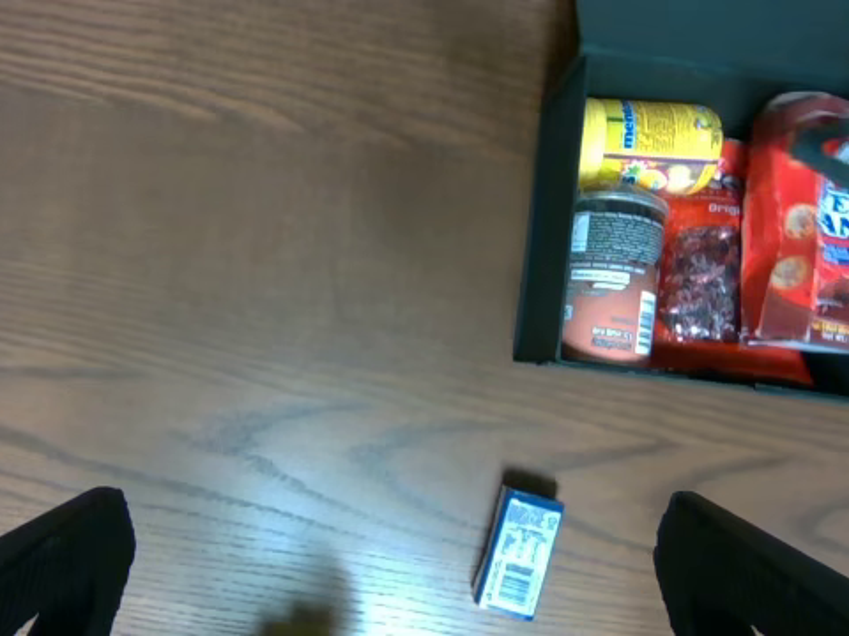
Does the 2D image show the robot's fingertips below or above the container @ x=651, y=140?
below
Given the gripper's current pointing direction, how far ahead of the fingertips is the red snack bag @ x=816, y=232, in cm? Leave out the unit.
23.4
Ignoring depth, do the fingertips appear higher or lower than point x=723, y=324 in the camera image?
lower
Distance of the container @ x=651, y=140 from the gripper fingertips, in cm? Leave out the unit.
32.4
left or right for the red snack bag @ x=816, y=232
right
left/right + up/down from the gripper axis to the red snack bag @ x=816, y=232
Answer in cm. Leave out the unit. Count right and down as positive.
23.7, 2.4
